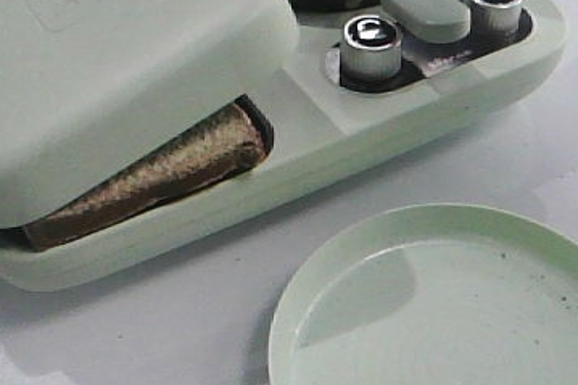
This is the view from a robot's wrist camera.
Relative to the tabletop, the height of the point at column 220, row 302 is 0 mm.
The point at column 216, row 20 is 132 mm above the tabletop.
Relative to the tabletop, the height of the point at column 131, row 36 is 124 mm.
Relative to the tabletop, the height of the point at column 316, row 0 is 66 mm.
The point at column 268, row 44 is 121 mm above the tabletop.
